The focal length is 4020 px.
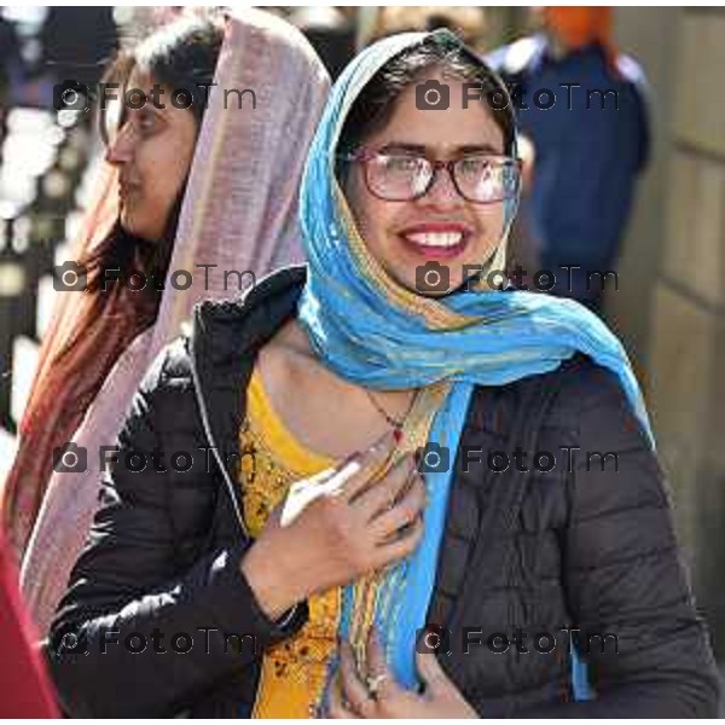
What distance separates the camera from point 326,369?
4.89m

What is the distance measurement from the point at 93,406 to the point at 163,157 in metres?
0.39

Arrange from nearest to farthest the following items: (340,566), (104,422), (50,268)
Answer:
(340,566)
(104,422)
(50,268)

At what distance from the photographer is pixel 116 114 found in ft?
20.4

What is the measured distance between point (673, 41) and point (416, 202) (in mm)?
10816

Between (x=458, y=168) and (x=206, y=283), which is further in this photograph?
(x=206, y=283)

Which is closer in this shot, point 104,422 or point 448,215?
point 448,215

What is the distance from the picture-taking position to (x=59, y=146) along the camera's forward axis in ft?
48.2

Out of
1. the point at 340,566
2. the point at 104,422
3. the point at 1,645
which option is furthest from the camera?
the point at 104,422

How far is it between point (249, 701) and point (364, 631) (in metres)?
0.18

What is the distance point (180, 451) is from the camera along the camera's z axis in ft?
15.7

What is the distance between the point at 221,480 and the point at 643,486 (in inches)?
21.1

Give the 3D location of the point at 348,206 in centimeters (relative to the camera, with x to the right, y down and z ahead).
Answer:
(-2, -19, 493)

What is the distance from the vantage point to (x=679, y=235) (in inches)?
573

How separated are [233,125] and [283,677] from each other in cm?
142

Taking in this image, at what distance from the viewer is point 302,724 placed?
15.1 ft

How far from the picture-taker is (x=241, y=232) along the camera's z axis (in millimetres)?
5954

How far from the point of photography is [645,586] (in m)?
4.53

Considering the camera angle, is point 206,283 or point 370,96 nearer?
point 370,96

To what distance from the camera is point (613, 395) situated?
4.61m

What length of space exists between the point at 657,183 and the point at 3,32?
8.79 feet

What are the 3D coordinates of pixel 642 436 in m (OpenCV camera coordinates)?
(0.32, 0.08, 4.58)

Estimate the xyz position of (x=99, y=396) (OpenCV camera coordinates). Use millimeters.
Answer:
(-390, 51, 5975)
